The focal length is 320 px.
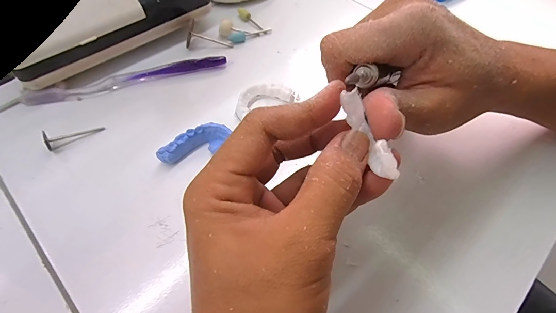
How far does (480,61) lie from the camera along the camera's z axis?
18.1cm

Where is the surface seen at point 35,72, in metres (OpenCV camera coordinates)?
(-0.210, -0.073, 0.279)

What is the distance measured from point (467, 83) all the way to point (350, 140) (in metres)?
0.081

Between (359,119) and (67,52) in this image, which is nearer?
(359,119)

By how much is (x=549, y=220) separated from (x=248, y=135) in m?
0.241

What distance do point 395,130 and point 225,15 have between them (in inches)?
11.69

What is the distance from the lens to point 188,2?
32.9 cm

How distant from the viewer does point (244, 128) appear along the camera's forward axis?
156mm

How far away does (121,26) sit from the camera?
11.82 inches

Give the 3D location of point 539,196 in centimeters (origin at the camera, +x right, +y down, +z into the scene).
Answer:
(20.3, 3.1, 25.1)

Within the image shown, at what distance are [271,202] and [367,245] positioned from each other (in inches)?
3.57

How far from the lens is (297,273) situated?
0.407ft

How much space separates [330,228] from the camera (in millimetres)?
134

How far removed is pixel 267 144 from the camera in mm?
156

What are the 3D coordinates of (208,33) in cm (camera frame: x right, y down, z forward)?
(-7.6, -13.4, 35.3)

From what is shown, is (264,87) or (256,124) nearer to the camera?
(256,124)

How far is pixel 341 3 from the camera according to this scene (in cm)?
39.8

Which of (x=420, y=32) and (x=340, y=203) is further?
(x=420, y=32)

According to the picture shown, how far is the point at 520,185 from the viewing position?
0.256m

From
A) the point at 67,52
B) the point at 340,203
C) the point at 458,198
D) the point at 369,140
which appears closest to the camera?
the point at 340,203

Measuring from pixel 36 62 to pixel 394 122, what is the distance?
29.1 centimetres

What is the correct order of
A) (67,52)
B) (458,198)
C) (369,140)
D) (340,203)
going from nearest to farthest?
(340,203)
(369,140)
(458,198)
(67,52)

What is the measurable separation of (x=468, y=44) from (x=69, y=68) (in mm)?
317
